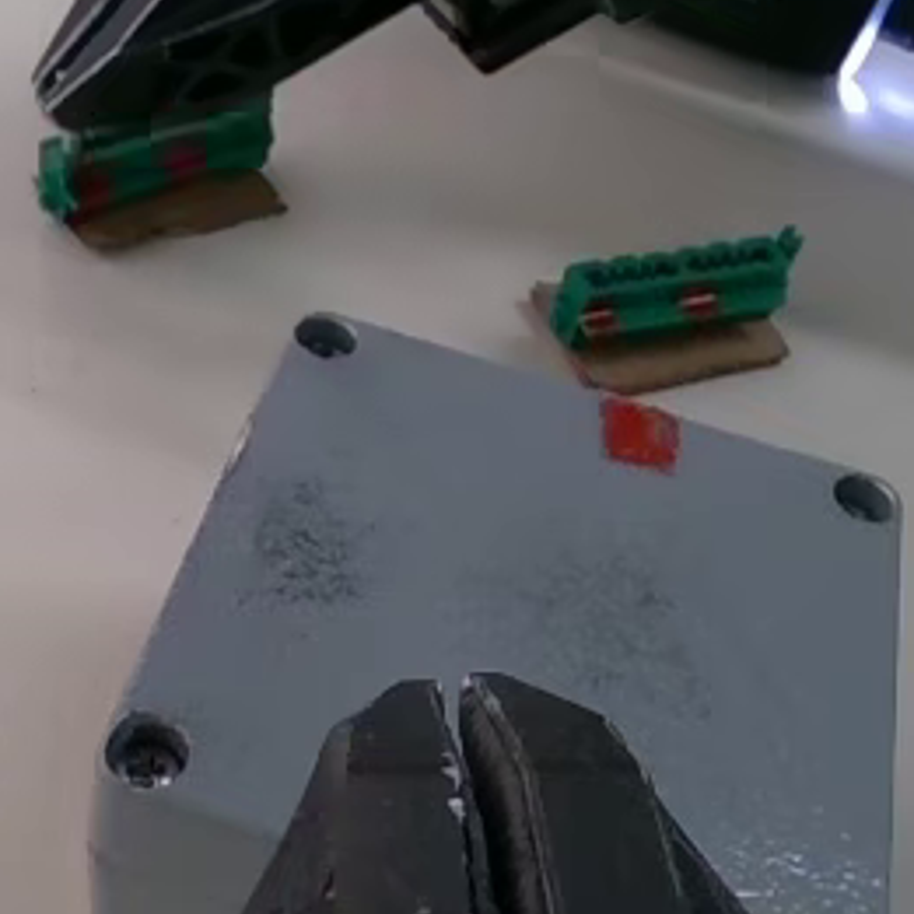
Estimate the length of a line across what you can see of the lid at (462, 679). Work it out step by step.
True span ≈ 7.9 cm
Opposite edges: (133, 668), (896, 695)
Span in the image = √((896 − 133)² + (695 − 668)²) = 763 px
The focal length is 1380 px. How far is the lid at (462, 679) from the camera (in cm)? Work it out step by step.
Depth = focal length × true span / span in the image = 1380 × 7.9 / 763 = 14.3 cm
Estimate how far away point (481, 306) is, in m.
0.24
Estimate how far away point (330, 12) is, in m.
0.23
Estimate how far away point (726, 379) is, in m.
0.24
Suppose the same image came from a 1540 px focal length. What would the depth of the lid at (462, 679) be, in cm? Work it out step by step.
Depth = focal length × true span / span in the image = 1540 × 7.9 / 763 = 15.9 cm
